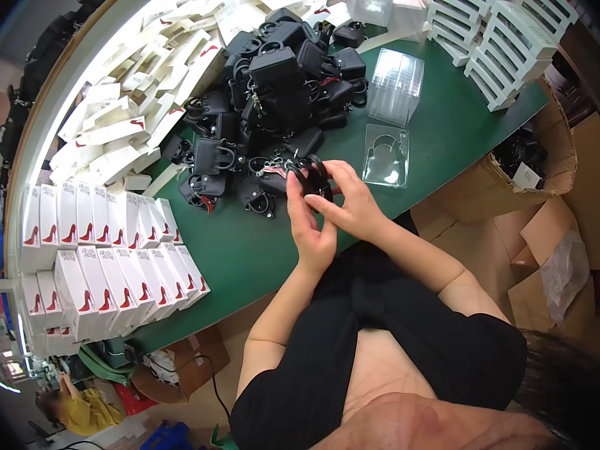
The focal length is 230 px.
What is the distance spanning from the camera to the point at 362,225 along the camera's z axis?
313mm

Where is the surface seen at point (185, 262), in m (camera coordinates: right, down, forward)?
(-0.278, 0.089, 0.504)

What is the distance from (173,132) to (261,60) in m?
0.392

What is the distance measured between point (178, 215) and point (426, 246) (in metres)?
0.578

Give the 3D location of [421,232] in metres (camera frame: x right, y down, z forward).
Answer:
(0.631, 0.037, 1.080)

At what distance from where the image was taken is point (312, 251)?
320mm

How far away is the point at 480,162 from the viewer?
45.6 cm

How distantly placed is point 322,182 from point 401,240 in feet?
0.481

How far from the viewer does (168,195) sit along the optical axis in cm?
56.7

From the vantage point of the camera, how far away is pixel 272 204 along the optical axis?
1.601 feet

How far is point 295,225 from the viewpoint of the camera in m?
0.319

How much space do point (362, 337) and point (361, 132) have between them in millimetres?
424

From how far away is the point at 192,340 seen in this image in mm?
1031

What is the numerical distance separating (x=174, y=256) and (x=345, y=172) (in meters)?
0.423

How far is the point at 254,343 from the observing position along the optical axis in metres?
0.357

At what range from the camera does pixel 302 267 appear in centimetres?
34.1

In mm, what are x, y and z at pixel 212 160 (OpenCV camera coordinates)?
(-174, -127, 423)
